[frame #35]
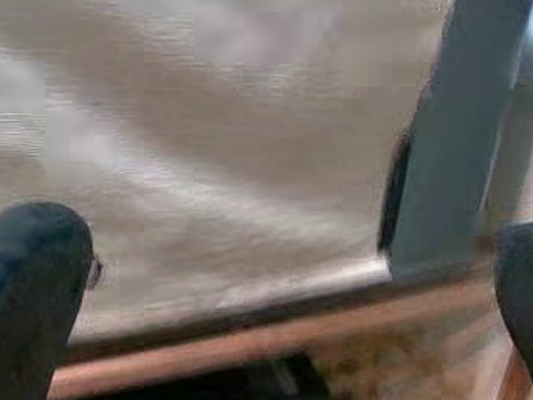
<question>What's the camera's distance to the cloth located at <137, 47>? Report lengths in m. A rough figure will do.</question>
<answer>Approximately 0.30 meters.</answer>
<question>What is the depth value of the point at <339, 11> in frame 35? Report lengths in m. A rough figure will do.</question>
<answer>0.34 meters from the camera.</answer>
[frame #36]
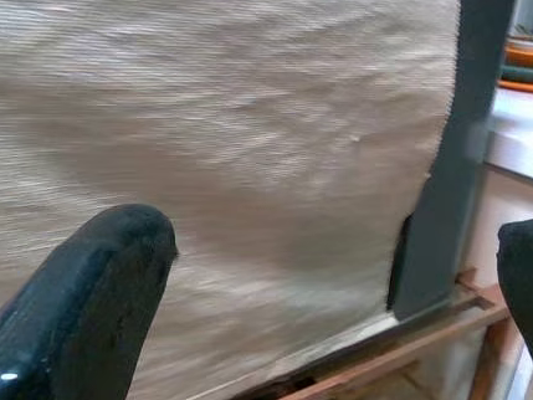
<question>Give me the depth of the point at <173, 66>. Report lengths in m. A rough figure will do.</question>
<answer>I'd estimate 0.23 meters.</answer>
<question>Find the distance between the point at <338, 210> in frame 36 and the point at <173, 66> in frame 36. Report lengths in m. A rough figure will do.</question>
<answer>It's about 0.15 meters.</answer>
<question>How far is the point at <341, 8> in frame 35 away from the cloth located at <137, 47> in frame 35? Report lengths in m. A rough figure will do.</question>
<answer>Around 0.11 meters.</answer>
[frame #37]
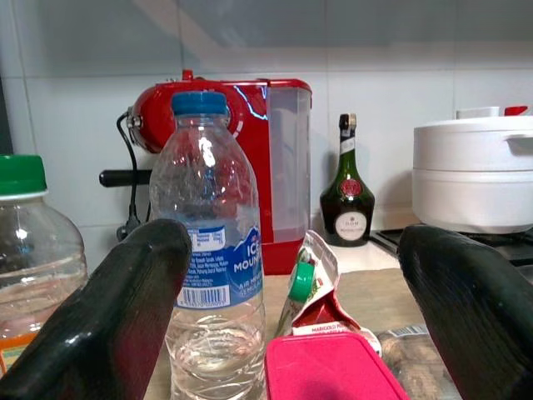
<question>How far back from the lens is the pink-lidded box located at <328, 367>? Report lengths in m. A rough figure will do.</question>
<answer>Depth: 0.18 meters.</answer>
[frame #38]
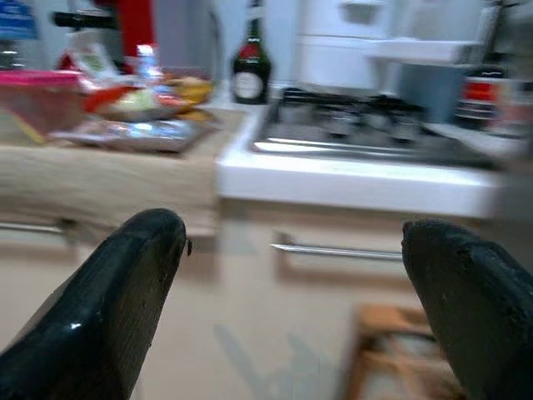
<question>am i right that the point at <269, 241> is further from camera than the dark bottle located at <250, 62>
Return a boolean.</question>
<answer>False</answer>
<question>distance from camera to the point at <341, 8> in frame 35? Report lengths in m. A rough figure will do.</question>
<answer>Roughly 0.33 meters.</answer>
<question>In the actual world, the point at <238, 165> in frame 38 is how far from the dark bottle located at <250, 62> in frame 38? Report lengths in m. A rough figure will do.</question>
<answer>0.45 meters</answer>
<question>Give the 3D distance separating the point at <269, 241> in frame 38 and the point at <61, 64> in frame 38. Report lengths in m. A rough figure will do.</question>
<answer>The distance is about 0.32 meters.</answer>
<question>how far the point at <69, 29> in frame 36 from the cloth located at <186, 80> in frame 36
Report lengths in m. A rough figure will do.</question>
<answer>About 0.05 meters apart.</answer>
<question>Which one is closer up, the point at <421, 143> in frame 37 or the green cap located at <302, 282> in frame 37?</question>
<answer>Should be the green cap located at <302, 282> in frame 37.</answer>
